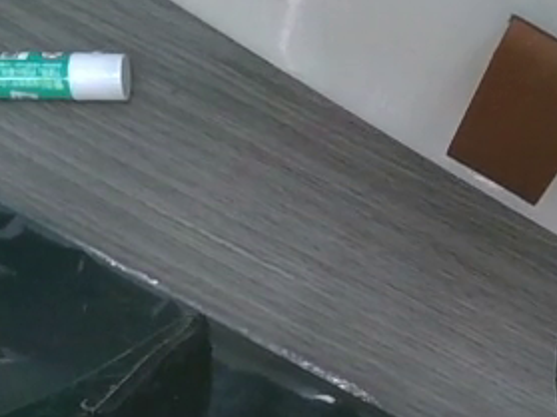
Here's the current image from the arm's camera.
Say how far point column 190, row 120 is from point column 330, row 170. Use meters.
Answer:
around 0.065 meters
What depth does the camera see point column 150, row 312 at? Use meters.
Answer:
around 0.320 meters
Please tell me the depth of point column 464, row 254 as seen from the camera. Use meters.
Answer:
around 0.328 meters
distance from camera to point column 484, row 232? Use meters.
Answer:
around 0.331 meters
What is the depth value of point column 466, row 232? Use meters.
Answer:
around 0.332 meters
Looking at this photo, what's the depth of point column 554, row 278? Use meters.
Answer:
around 0.323 meters
